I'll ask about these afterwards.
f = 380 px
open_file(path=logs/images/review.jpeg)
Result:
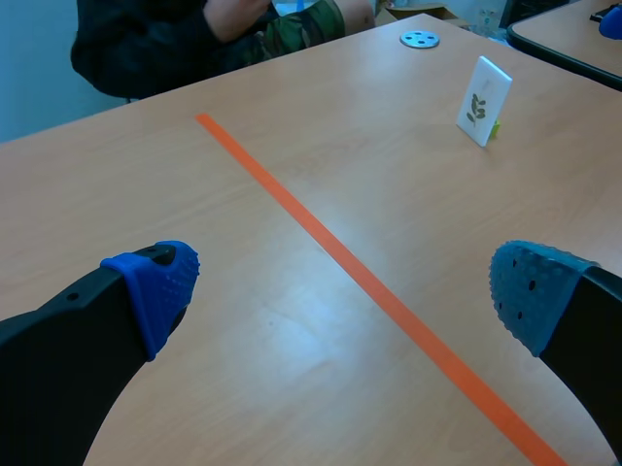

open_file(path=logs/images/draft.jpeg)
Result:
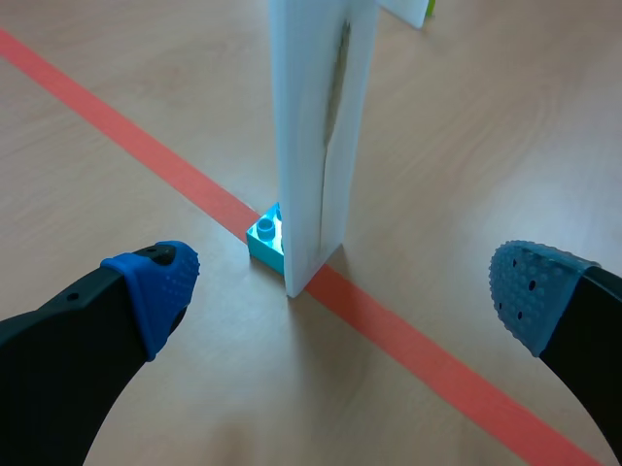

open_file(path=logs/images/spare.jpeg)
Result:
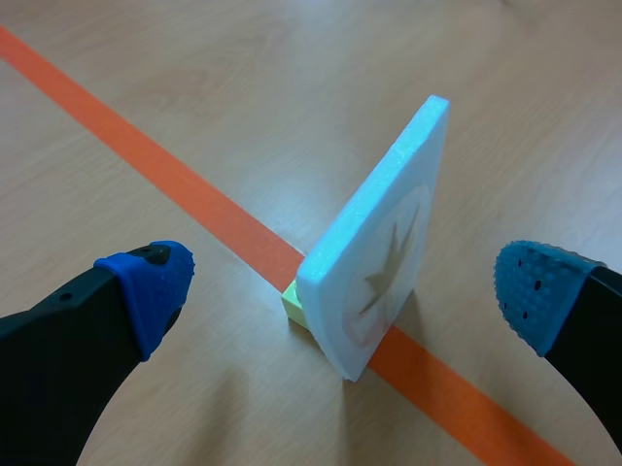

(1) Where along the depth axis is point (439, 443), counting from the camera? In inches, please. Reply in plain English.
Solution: About 5.2 in from the camera.
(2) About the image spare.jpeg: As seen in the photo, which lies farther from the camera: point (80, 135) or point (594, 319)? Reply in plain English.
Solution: That would be point (80, 135).
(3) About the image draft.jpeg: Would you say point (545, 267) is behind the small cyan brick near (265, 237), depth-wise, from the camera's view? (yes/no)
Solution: No.
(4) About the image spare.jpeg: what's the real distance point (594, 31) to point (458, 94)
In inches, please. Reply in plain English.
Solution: Looks like 4.6 in.
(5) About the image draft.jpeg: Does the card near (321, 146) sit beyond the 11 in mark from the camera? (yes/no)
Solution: No.
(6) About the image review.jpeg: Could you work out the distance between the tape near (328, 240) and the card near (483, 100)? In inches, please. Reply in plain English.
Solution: 11.5 in
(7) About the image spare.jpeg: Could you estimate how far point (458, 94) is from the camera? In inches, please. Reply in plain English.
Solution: Maybe 8.9 in.
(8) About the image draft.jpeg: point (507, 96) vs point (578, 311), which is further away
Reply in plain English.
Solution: Point (507, 96) is more distant.
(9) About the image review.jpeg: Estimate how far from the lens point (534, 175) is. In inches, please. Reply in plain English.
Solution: Depth: 18.6 in.
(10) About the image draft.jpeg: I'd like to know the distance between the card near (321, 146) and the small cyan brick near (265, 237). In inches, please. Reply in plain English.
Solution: Straight line: 2.7 in.
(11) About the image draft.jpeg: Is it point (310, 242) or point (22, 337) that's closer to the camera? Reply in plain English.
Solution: Point (22, 337), it seems.
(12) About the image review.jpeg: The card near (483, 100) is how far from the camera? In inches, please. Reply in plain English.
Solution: The card near (483, 100) sits about 19.6 in away.
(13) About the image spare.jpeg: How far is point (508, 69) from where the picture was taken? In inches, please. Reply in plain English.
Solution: 9.2 in from the camera.
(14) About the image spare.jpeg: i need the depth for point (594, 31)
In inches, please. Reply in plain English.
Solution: Looks like 9.9 in.
